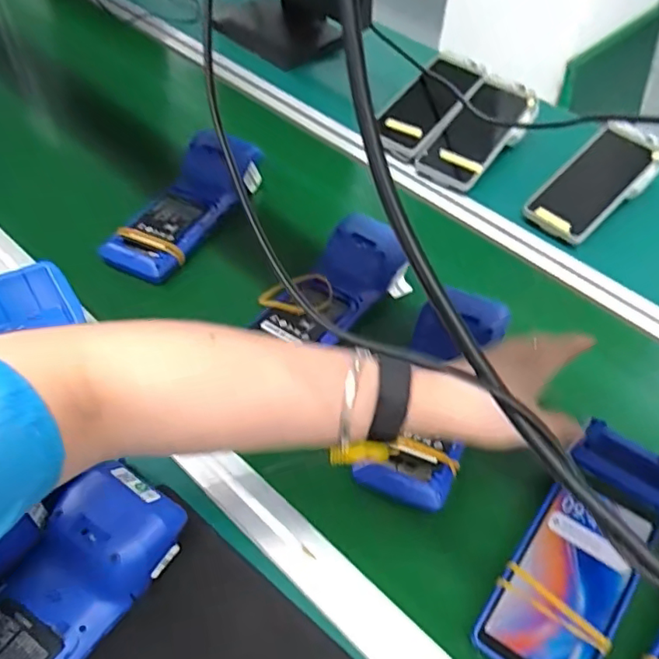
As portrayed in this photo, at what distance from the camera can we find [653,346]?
1.992ft

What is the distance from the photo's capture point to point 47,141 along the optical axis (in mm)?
1515

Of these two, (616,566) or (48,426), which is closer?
(48,426)

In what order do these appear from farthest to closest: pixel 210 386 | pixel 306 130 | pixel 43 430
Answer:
pixel 306 130
pixel 210 386
pixel 43 430

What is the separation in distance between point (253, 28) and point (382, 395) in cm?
80.8

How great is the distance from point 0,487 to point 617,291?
62.6cm

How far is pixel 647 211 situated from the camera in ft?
2.462

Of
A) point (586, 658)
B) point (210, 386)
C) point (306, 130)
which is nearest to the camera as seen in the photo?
point (210, 386)

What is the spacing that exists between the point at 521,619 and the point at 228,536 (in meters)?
0.223

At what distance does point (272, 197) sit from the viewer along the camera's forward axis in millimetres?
712

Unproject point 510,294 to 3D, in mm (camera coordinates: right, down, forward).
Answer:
(221, -38, 687)

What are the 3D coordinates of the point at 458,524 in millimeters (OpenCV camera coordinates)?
(104, 158, 434)

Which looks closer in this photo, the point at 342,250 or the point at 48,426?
the point at 48,426

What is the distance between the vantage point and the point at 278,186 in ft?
2.329

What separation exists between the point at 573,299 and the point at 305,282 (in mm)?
311

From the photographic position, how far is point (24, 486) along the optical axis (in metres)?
0.262

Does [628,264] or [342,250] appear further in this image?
[628,264]

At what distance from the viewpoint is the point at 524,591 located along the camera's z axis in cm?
38.0

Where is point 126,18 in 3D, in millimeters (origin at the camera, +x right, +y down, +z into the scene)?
(-306, -461, 919)

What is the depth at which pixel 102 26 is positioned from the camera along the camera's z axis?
0.913 metres

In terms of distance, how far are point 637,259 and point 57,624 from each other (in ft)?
2.611

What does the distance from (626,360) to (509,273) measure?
16.8 centimetres

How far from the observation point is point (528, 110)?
775 millimetres
